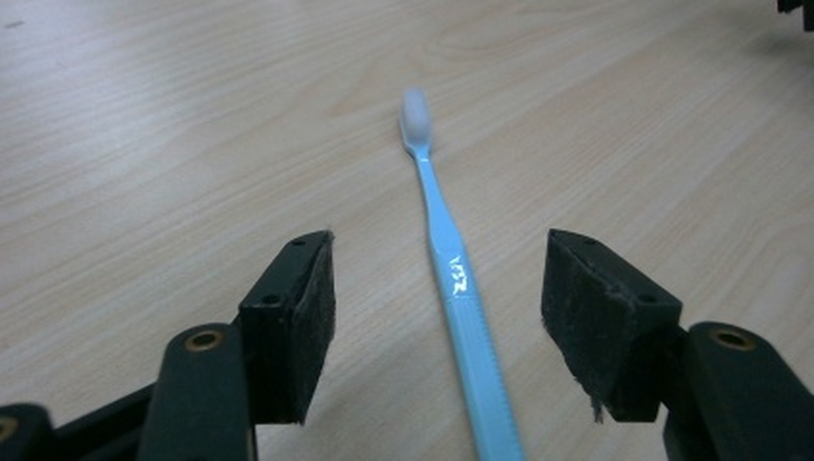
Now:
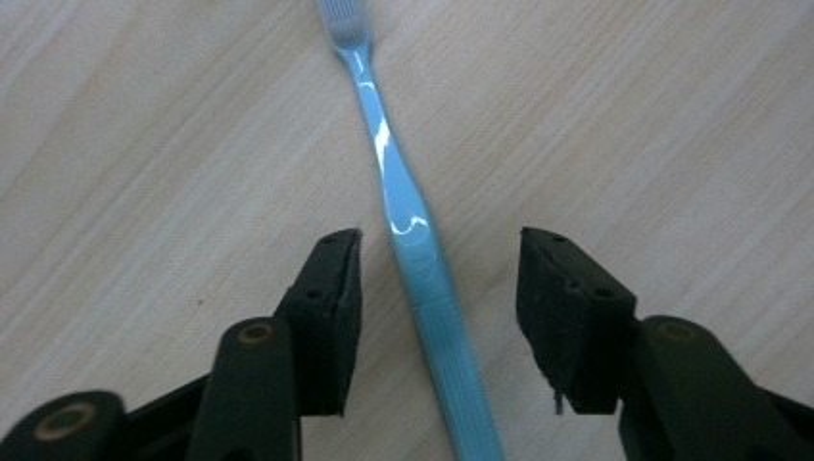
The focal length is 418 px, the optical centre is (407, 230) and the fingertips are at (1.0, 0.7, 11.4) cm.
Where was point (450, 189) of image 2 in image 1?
[477, 236]
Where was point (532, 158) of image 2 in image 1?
[546, 221]
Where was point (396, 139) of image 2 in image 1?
[442, 197]
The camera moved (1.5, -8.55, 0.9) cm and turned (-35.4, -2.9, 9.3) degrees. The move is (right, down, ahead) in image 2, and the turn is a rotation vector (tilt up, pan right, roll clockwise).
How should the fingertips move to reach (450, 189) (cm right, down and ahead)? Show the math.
In image 1: (477, 236)
Lens distortion: small
Corrected for the turn = (477, 236) rotated by (35.4, 2.9, -9.3) degrees = (493, -77)
Disparity in y = -77 - 189 = -266 px
Pixels from centre = -77 - 230 = -307 px
Depth = (focal length × move down - pixels from centre × move ahead) / disparity = (418 × (-8.55) - (-307) × 0.9) / (-266) = (-3573.9 - (-276.3)) / (-266) = -3297.6 / (-266) = 12.4 cm
Right of the camera = (x - centre x) × depth / focal length = (450 - 407) × 12.4 / 418 = 1.3 cm
Down from the camera = (y - centre y) × depth / focal length = (189 - 230) × 12.4 / 418 = -1.2 cm
From the fingertips = (right, down, depth) - fingertips = (1.3, -1.2, 12.4) - (1.0, 0.7, 11.4) = (0.3, -1.9, 1.0) cm
Is that point where the fingertips would close? no
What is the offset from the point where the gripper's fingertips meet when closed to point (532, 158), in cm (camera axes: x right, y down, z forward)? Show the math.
In image 1: (546, 221)
Lens distortion: small
Corrected for the turn = (546, 221) rotated by (35.4, 2.9, -9.3) degrees = (582, -119)
Disparity in y = -119 - 158 = -277 px
Pixels from centre = -119 - 230 = -349 px
Depth = (focal length × move down - pixels from centre × move ahead) / disparity = (418 × (-8.55) - (-349) × 0.9) / (-277) = (-3573.9 - (-314.1)) / (-277) = -3259.8 / (-277) = 11.8 cm
Right of the camera = (x - centre x) × depth / focal length = (532 - 407) × 11.8 / 418 = 3.5 cm
Down from the camera = (y - centre y) × depth / focal length = (158 - 230) × 11.8 / 418 = -2.0 cm
From the fingertips = (right, down, depth) - fingertips = (3.5, -2.0, 11.8) - (1.0, 0.7, 11.4) = (2.5, -2.7, 0.4) cm
Is that point where the fingertips would close? no
